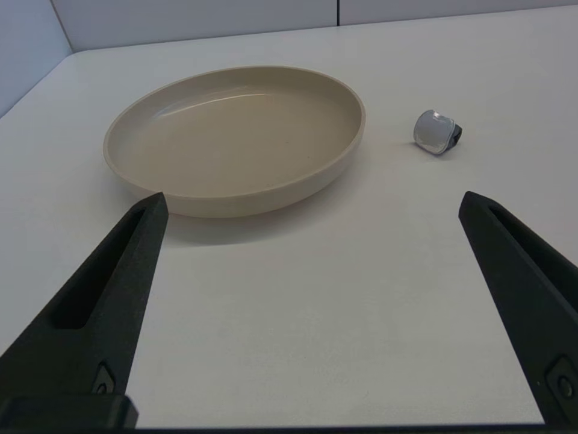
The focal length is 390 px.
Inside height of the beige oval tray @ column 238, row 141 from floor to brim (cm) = 2.8
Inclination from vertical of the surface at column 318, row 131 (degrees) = 79
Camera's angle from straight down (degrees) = 49
